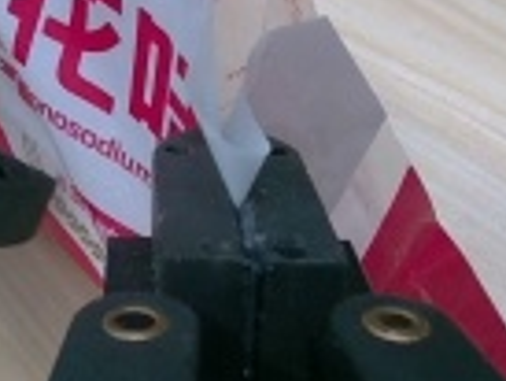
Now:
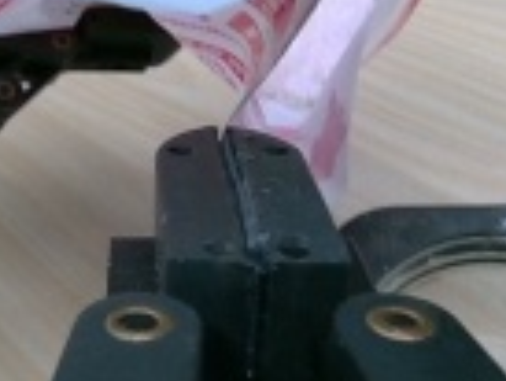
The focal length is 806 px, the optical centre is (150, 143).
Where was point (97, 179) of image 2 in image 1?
hidden
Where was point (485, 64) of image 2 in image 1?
out of view
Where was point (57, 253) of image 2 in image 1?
hidden
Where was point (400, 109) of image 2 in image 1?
out of view
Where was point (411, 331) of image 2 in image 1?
on the gripper
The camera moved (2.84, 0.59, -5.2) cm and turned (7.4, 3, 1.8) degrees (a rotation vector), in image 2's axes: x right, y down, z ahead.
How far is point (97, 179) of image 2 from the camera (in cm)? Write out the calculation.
Same point in image 1: hidden, so can't triangulate
Depth: about 32.9 cm
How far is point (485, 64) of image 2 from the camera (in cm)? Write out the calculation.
Same point in image 1: out of view, so can't triangulate
Depth: about 32.3 cm
